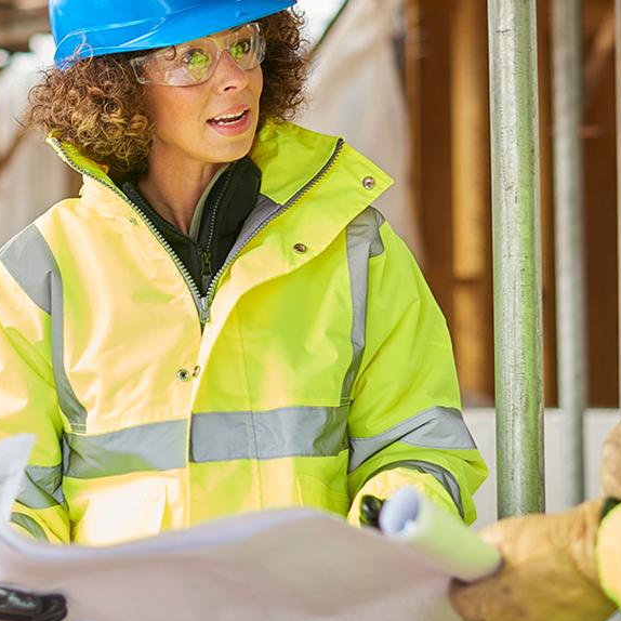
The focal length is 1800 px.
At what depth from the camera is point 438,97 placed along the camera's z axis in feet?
27.9

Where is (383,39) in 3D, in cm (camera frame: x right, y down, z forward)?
(32, -119, 786)

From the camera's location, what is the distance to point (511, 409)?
2502 mm

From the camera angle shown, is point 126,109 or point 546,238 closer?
point 126,109

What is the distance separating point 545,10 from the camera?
28.0 feet

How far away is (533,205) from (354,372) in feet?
1.16

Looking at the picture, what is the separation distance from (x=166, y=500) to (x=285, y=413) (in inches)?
8.0

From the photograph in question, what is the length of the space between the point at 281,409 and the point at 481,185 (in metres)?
5.87

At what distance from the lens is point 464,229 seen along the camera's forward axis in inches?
329

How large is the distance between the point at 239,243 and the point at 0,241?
272 inches

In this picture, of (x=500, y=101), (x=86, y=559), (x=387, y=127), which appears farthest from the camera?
(x=387, y=127)

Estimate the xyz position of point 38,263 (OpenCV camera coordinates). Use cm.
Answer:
(-39, -7, 259)

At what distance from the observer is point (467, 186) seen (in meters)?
8.33

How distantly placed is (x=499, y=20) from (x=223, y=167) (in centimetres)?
50

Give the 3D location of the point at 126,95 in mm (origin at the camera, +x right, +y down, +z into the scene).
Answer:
(-275, -320, 2685)

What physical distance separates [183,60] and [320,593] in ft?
3.28

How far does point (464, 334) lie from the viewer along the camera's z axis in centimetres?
831

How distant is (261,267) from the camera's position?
2542 mm

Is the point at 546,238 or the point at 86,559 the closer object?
the point at 86,559

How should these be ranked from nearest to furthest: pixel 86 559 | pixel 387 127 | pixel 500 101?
pixel 86 559
pixel 500 101
pixel 387 127

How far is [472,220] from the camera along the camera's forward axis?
8.34m

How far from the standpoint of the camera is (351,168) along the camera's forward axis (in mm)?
2715

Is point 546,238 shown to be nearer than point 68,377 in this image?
No
